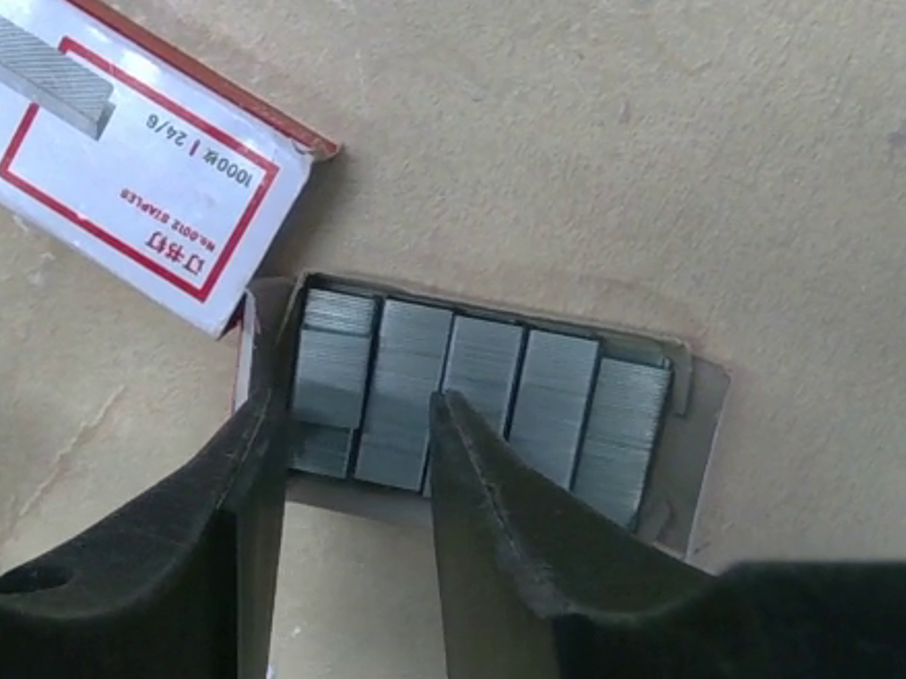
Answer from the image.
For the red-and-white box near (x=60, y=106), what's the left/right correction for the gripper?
I'd say 5.0 centimetres to the left.
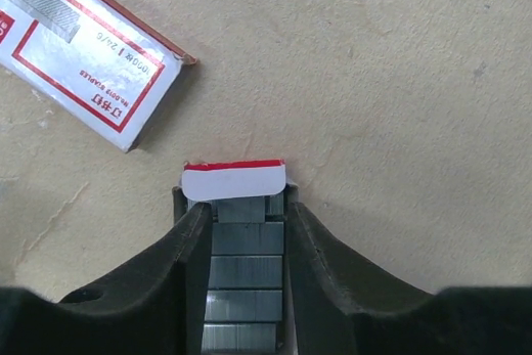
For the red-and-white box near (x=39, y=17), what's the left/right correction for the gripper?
I'd say 6.7 centimetres to the left.
